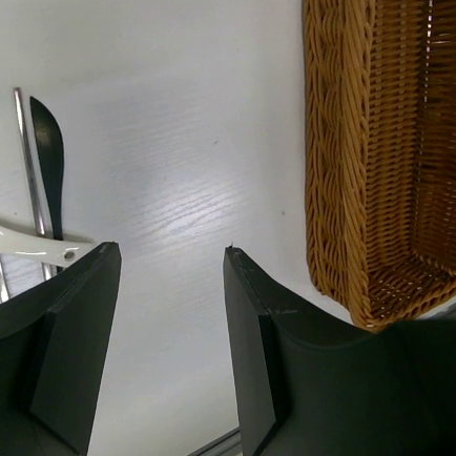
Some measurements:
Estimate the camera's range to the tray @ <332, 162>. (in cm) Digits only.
29.0

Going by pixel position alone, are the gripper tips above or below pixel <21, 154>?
Below

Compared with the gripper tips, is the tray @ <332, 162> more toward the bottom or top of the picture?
Top

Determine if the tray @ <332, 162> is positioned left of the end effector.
No

